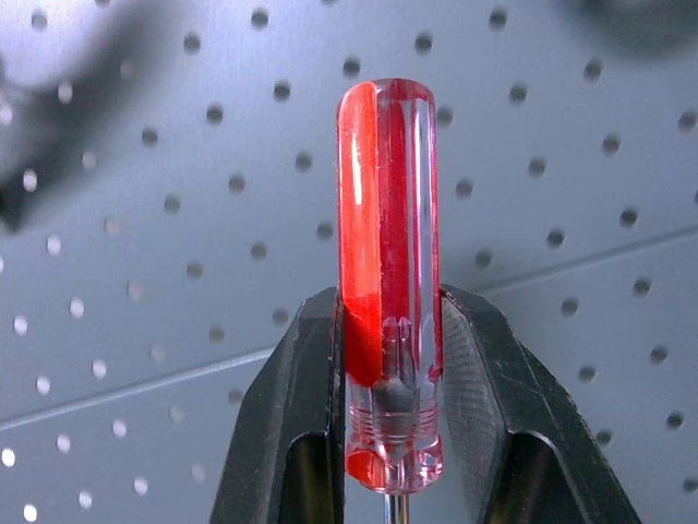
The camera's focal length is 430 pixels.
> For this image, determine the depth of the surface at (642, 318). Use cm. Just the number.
15.1
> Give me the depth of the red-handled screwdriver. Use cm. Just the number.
8.5
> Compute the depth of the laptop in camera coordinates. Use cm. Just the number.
not in the image
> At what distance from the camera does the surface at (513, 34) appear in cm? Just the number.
14.2
